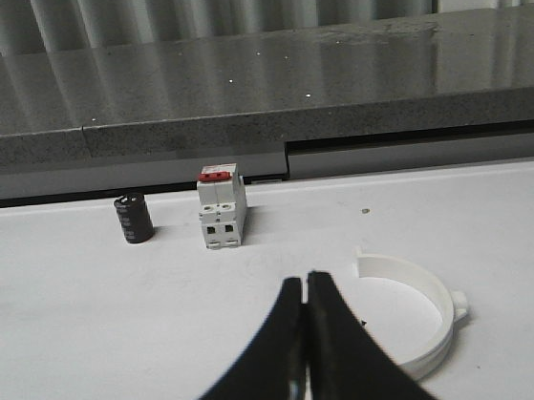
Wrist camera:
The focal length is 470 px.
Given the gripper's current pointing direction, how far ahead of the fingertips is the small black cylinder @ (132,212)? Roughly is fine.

34 centimeters

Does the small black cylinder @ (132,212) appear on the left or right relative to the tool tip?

Left

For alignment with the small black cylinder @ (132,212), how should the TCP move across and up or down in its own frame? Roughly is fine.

Left by 18 centimeters, down by 12 centimeters

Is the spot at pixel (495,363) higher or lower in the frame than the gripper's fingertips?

Lower

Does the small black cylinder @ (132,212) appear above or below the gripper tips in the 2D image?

Above

